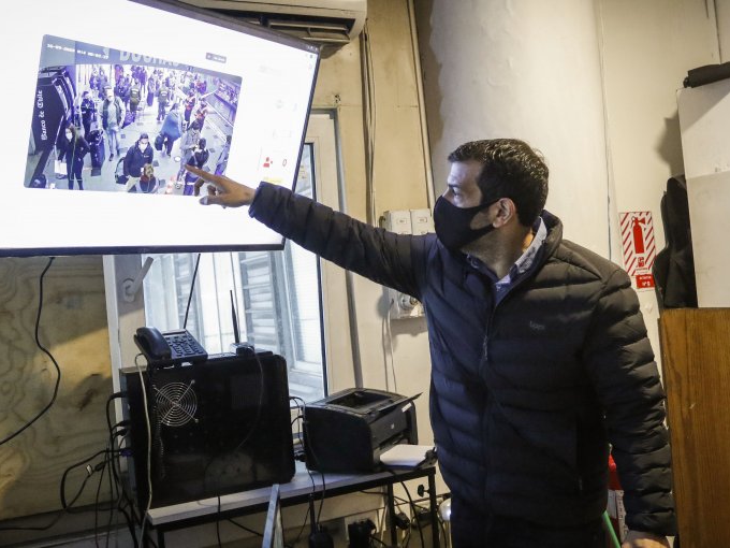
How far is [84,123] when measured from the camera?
4.47 feet

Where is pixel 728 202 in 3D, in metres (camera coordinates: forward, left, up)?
(2.42, -1.46, 0.29)

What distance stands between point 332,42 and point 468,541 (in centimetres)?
179

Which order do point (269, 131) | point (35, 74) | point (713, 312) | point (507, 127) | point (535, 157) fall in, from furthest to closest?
point (507, 127) → point (269, 131) → point (535, 157) → point (35, 74) → point (713, 312)

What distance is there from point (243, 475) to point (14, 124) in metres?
1.10

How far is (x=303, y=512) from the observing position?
2.03 m

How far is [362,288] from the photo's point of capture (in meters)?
2.33

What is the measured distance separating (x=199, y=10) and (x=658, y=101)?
2.22 meters

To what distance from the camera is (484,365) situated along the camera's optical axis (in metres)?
1.43

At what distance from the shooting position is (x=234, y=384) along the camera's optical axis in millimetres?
1638

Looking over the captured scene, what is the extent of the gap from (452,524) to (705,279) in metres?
1.63

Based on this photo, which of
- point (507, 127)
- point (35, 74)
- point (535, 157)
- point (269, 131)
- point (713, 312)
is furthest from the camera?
point (507, 127)

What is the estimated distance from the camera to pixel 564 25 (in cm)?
228

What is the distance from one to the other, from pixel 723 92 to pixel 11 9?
258 cm

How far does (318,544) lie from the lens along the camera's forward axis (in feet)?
5.23

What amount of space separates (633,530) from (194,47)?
1.60 m

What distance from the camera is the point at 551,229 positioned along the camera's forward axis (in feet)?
4.79

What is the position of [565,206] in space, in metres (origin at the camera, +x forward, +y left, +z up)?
(2.26, -0.76, 0.26)

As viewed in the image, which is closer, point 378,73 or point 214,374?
point 214,374

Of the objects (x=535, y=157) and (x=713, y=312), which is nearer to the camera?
(x=713, y=312)

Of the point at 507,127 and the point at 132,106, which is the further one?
the point at 507,127

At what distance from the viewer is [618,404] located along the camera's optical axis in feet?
4.46

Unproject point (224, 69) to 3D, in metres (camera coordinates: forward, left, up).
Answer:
(1.60, 0.40, 0.58)
